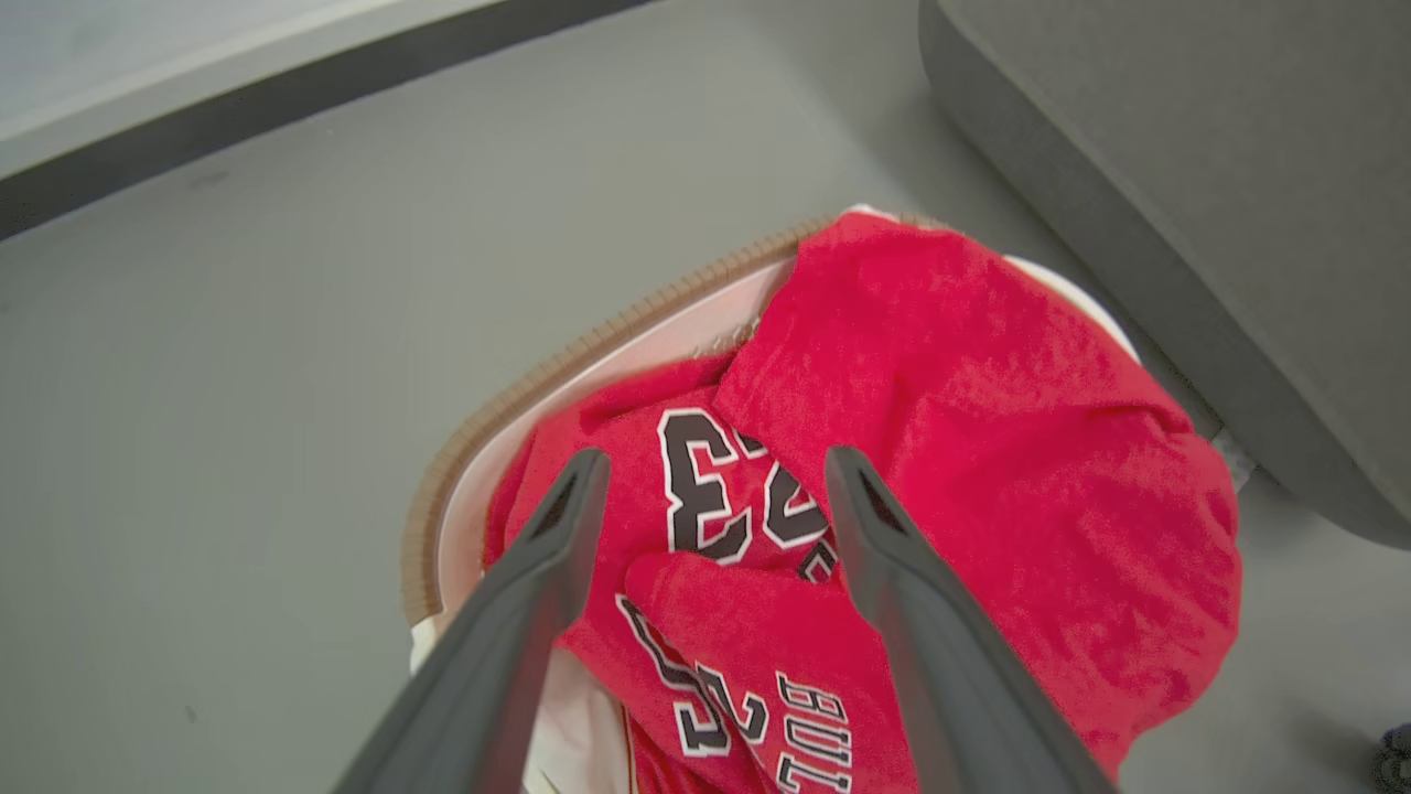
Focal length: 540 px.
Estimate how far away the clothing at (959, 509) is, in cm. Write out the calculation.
Physical size ≈ 26.2 cm
Edge pixels: (630, 735), (1150, 378)
Apparent size = √((1150 − 630)² + (735 − 378)²) = 631 px
Depth = focal length × physical size ÷ apparent size = 540 × 26.2 ÷ 631 = 22.4 cm
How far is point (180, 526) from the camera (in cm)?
31.7
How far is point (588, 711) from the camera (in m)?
0.215
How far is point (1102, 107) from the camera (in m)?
0.328
